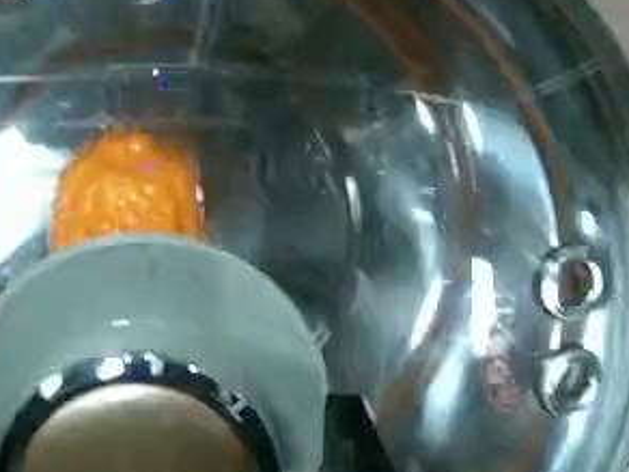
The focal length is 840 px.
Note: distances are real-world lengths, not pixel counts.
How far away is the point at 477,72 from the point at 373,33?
1.09 inches

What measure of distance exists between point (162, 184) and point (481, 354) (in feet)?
0.308

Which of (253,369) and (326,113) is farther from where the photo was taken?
(326,113)

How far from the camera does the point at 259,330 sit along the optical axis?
0.453 ft

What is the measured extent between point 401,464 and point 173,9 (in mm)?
137

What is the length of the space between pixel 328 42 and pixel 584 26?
2.58 inches

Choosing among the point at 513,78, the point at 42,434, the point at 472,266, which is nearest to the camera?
the point at 42,434

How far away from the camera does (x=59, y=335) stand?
0.128 meters

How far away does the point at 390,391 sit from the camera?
24.2 cm

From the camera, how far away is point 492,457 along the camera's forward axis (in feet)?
0.738

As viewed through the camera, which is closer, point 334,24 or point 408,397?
point 334,24

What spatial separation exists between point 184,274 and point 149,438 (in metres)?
0.028

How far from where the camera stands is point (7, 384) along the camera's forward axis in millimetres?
128

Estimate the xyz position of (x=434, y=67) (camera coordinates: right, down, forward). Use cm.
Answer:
(3.0, -4.3, 21.4)

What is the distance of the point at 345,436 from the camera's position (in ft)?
0.433

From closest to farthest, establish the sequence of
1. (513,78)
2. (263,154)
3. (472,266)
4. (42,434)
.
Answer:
(42,434) < (513,78) < (472,266) < (263,154)

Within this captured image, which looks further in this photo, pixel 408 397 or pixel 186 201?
pixel 408 397

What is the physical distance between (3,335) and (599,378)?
0.462ft

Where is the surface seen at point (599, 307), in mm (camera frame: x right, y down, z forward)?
(66, 16, 209)

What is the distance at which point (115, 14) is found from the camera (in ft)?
0.707

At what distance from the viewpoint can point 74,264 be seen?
13.6 cm

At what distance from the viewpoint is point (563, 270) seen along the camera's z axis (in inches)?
8.36

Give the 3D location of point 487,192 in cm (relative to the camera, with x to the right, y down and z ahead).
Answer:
(4.3, -1.1, 21.9)
